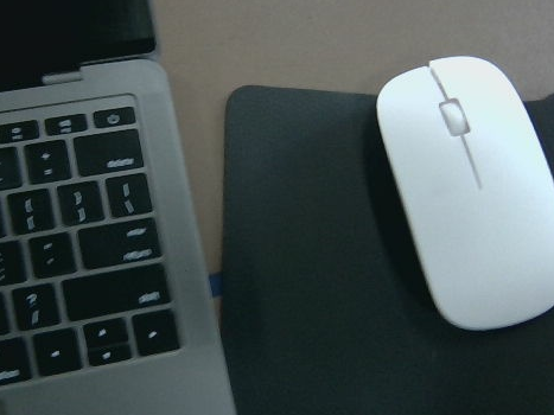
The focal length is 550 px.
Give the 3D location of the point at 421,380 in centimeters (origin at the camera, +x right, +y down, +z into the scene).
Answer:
(6.0, 7.2, 23.6)

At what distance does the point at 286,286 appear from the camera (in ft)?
0.76

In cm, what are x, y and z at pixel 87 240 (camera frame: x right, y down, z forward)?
(-7.4, 1.3, 21.2)

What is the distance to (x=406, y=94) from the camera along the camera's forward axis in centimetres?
23.2

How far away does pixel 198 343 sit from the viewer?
0.22 m

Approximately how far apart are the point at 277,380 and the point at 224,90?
123mm

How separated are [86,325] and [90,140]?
7.3 cm

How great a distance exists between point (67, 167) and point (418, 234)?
0.472 ft

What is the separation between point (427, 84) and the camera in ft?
0.77

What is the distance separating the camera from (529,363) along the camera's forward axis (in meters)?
0.24

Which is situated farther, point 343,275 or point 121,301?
point 343,275

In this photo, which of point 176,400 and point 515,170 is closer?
point 176,400

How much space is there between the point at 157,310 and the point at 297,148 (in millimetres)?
88

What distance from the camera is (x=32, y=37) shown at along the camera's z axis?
21.5cm

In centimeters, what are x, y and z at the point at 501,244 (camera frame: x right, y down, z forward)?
(9.1, 1.5, 23.2)

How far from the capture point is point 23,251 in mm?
208

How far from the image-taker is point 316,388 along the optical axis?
22.9cm

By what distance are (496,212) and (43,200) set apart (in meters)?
0.18

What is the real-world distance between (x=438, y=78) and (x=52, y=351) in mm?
190

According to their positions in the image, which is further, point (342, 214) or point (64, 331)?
point (342, 214)

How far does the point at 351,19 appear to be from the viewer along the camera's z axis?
0.25 meters
